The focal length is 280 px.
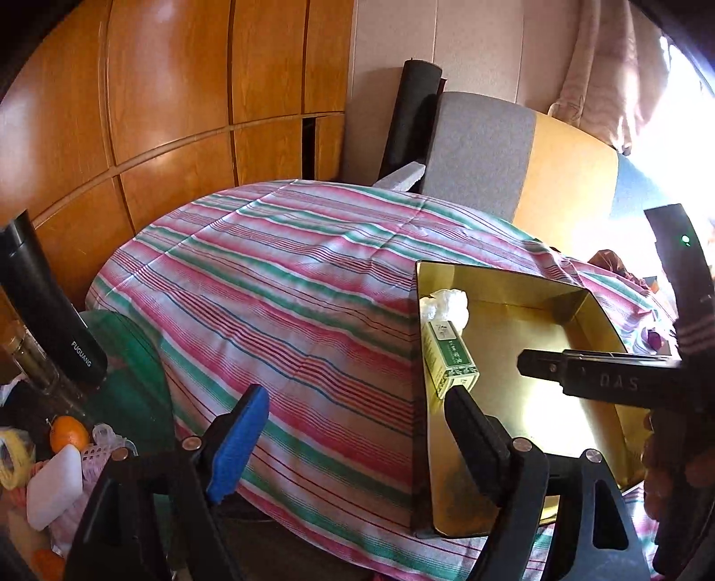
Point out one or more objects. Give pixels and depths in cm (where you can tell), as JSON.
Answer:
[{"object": "white block", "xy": [53, 487]}, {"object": "green stool", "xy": [130, 357], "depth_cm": 24.4}, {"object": "carton", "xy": [449, 357], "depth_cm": 22.8}, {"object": "white bag", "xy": [447, 306], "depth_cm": 27.5}, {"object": "black flask", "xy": [49, 308]}]

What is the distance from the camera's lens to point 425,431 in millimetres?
161

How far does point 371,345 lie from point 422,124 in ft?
3.408

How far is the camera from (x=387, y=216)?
494 mm

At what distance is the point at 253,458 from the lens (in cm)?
18.7

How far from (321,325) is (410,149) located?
0.989 meters

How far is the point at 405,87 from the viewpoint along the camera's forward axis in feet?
2.775

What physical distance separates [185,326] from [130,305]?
0.121m

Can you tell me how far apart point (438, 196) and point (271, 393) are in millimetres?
979

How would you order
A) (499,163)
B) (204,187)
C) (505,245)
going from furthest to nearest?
(499,163) > (204,187) > (505,245)

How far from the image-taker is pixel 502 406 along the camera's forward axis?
22.8cm

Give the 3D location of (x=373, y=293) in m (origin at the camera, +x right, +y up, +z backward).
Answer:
(0.022, 0.023, -0.337)

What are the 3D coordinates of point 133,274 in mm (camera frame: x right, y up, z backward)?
(-372, 65, -345)

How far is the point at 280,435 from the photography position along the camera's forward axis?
20.1 cm

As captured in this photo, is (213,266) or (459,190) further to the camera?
(459,190)

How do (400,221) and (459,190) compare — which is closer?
(400,221)

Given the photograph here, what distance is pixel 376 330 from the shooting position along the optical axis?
11.54 inches

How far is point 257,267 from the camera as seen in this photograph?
0.363 m
